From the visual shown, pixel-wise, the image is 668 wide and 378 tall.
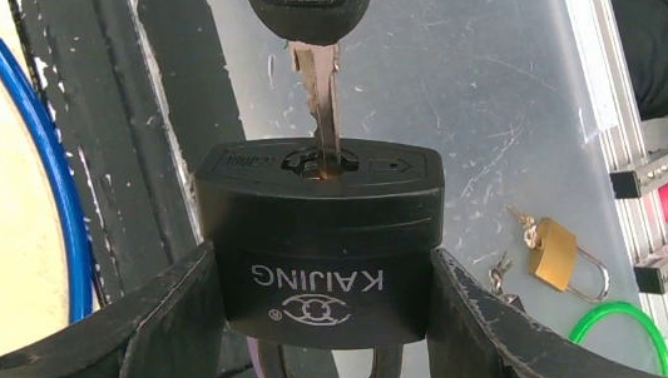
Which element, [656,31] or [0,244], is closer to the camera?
[0,244]

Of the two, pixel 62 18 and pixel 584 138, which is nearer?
pixel 62 18

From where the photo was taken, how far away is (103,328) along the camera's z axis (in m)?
0.09

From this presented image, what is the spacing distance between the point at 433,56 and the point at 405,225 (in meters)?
0.36

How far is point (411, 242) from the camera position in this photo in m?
0.12

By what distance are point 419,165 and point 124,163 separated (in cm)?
25.0

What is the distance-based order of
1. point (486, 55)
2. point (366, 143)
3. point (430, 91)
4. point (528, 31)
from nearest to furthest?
point (366, 143), point (430, 91), point (486, 55), point (528, 31)

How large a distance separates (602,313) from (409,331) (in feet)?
1.58

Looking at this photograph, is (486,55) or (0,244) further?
(486,55)

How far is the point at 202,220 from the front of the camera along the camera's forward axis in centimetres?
12.5

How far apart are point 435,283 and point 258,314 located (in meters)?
0.04

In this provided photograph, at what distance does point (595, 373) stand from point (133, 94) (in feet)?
1.04

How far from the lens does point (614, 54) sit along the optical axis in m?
0.60

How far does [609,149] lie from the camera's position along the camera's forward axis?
57.9 cm

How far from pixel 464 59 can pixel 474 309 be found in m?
0.41

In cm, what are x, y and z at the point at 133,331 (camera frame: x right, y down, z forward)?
(-3.2, 2.2, 8.7)

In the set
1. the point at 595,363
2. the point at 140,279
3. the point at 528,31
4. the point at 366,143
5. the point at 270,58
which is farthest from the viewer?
the point at 528,31

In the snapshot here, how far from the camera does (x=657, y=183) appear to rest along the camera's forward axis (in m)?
0.57

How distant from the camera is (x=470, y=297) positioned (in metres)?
0.10

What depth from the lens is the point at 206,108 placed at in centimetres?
35.2

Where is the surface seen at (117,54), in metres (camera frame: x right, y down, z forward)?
(-0.131, -0.082, 0.329)

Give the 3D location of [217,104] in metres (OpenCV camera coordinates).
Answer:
(-0.076, -0.056, 0.355)

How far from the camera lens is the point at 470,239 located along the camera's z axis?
0.46 meters
